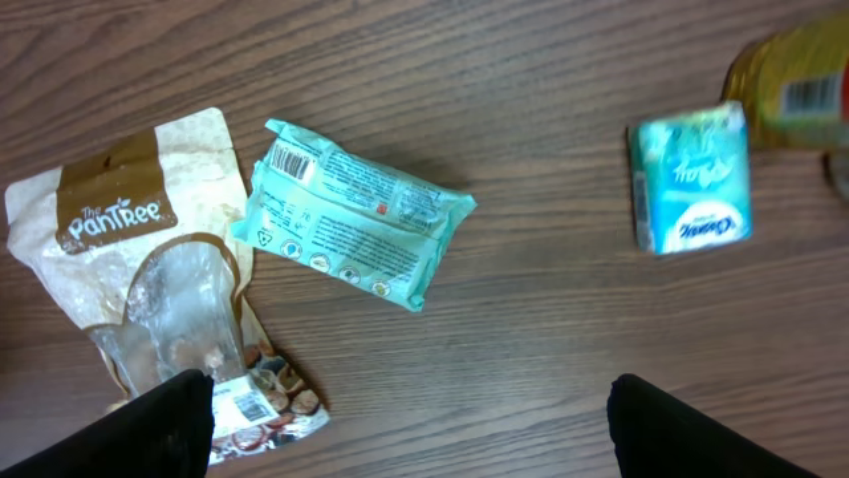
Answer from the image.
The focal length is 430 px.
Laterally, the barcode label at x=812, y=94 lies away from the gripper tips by 173 millimetres right.
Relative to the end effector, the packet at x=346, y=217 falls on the left.
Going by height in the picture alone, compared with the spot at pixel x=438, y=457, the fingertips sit higher.
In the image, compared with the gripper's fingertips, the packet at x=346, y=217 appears higher.
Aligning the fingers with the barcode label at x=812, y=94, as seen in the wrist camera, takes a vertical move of 50 millimetres up.
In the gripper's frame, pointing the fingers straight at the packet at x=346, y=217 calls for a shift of 43 millimetres left and 21 millimetres down.
